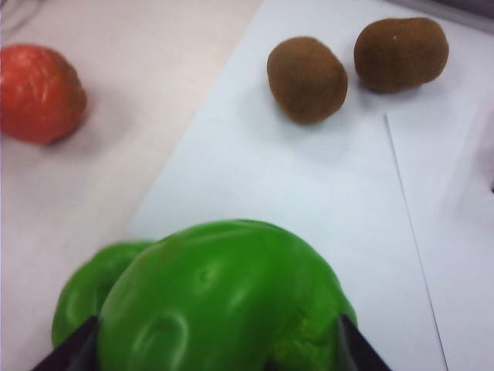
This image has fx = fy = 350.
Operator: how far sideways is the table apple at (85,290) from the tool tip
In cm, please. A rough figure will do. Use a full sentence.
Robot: The lateral offset of the table apple at (85,290) from the gripper fingertips is 8 centimeters to the left.
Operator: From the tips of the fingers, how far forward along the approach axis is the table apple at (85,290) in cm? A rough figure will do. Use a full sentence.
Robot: Measured along the approach axis, the fingertips are short of the table apple at (85,290) by 6 centimeters.
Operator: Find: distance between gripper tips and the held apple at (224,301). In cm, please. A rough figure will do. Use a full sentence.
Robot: The separation between the fingertips and the held apple at (224,301) measures 2 centimeters.
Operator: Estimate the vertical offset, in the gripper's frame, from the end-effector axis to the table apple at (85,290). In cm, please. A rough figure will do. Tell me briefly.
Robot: Move 6 centimeters down.
